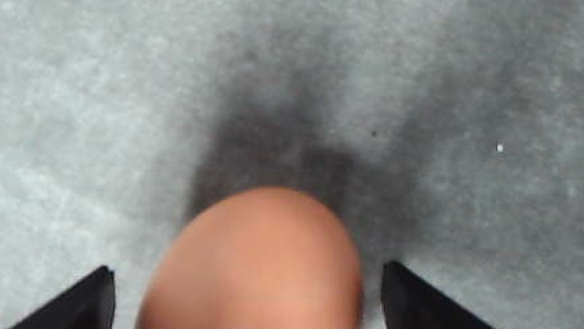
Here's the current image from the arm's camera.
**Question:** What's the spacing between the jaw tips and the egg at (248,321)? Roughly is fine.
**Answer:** 18 millimeters.

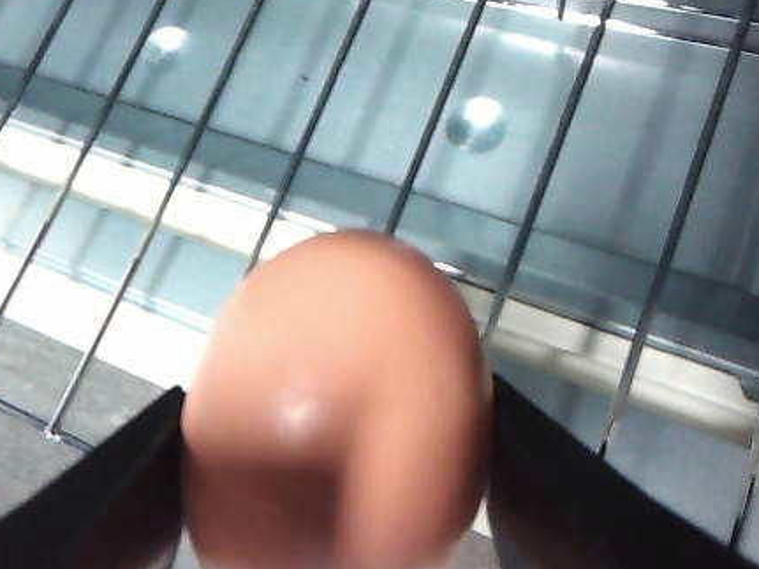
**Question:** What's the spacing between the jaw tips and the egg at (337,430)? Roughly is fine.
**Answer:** 34 millimeters.

